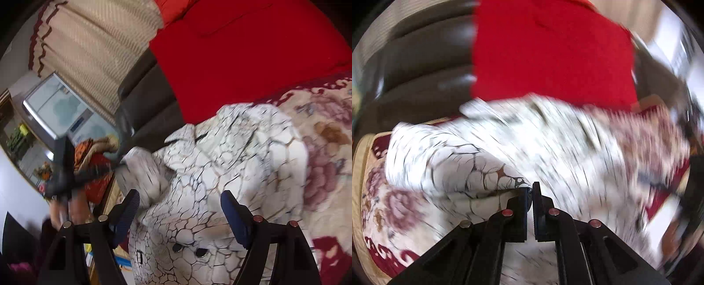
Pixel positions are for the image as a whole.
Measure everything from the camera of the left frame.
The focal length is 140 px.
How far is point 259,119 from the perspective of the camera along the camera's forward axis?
20.6cm

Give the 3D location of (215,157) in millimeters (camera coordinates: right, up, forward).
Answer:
(76, -9, 277)

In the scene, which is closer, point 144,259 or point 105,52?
point 144,259

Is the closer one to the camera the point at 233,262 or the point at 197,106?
the point at 233,262

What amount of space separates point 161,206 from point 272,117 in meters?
0.299

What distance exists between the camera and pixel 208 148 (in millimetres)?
313

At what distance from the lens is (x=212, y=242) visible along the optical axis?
166 mm

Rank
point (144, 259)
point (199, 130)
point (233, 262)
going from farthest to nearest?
point (199, 130) > point (144, 259) > point (233, 262)

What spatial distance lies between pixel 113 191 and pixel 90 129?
68.3 cm

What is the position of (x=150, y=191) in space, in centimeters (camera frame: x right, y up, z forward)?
(-6.7, -9.5, 32.4)

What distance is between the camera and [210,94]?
1.433 feet

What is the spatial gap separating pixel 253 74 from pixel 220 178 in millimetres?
348

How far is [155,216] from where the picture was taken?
0.987ft

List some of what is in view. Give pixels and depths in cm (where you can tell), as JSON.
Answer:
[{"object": "beige curtain", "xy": [88, 48]}, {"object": "coat", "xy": [241, 157], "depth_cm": 21.3}]

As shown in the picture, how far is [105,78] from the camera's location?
866 millimetres

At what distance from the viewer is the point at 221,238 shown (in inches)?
6.33

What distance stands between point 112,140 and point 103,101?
47.9cm

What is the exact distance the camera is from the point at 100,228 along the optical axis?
6.1cm
